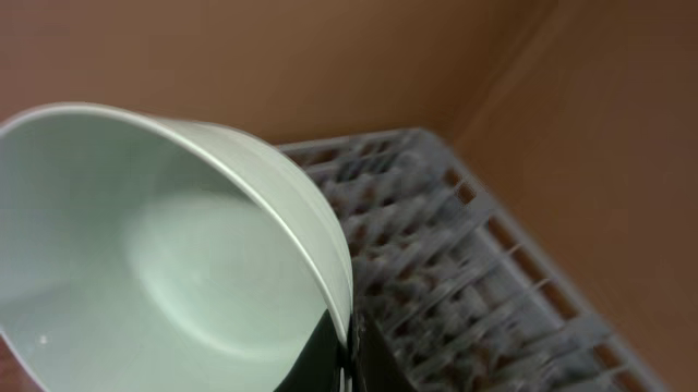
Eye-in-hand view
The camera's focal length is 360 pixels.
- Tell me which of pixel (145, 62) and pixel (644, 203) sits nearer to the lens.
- pixel (145, 62)
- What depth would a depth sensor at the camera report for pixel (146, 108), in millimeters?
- 279 millimetres
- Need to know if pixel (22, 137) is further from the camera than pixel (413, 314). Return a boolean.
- false
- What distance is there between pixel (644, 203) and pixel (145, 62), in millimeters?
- 583 millimetres
